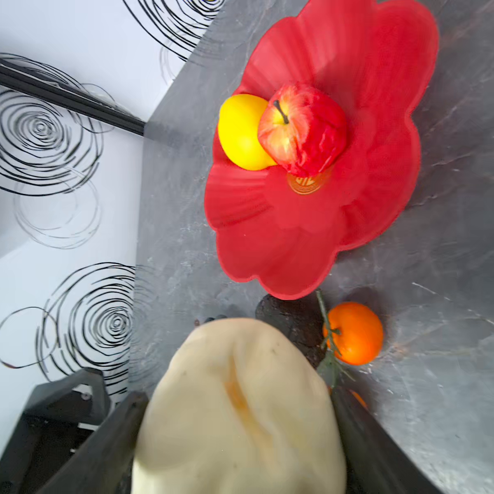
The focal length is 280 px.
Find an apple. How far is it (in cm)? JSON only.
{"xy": [302, 129], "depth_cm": 21.8}
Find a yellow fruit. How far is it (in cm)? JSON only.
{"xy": [242, 110], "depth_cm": 28.3}
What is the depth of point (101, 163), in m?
0.784
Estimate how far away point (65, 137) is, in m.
0.741
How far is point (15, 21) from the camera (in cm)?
59.4
